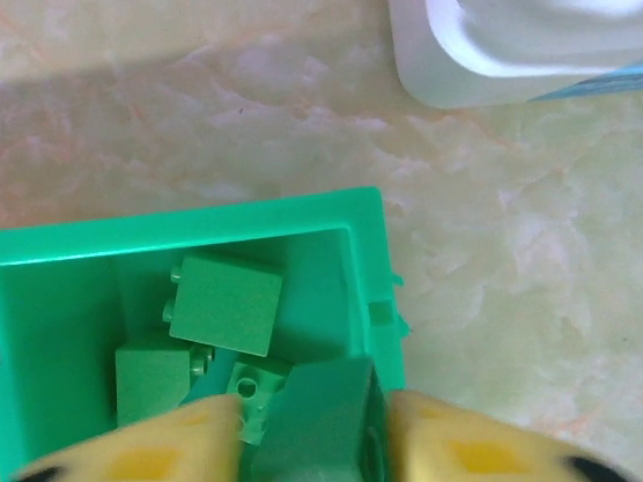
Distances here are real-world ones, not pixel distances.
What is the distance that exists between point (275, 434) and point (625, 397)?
0.653 feet

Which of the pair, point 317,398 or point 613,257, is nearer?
point 317,398

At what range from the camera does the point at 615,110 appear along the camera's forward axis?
201 millimetres

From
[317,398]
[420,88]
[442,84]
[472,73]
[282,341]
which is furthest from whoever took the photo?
[282,341]

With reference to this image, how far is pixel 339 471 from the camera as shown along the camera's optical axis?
2.79 inches

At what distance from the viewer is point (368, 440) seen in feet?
0.260

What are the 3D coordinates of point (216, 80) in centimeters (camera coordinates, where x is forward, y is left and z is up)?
(19.7, 4.7, 7.1)

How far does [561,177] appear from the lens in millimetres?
203

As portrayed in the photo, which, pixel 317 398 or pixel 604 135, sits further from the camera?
pixel 604 135

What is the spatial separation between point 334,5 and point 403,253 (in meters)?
0.114

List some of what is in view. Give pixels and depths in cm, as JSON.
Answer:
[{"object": "green bin", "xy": [163, 237], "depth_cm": 12.3}, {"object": "green brick", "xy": [324, 416], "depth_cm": 8.3}]

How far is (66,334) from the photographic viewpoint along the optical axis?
0.503ft

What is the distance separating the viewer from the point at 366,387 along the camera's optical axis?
89mm

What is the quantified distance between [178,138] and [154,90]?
24mm

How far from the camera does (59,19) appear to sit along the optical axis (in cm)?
19.4

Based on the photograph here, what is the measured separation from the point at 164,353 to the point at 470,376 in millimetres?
135

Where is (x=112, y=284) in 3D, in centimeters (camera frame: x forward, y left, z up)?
(19.2, 9.1, -1.9)

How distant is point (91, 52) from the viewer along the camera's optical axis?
0.196m
